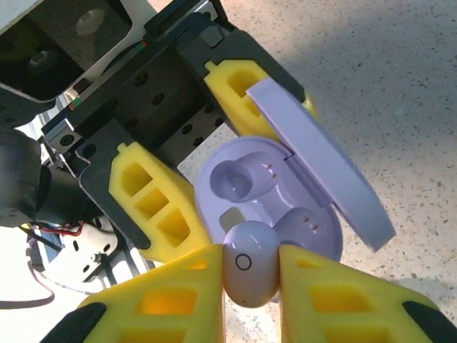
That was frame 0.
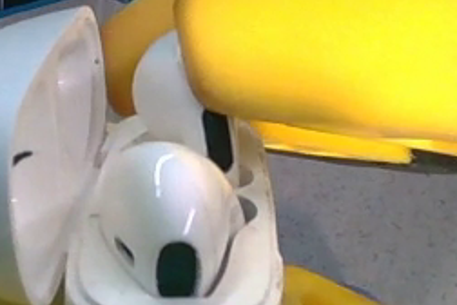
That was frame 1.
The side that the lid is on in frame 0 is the right.
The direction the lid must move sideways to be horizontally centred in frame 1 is right.
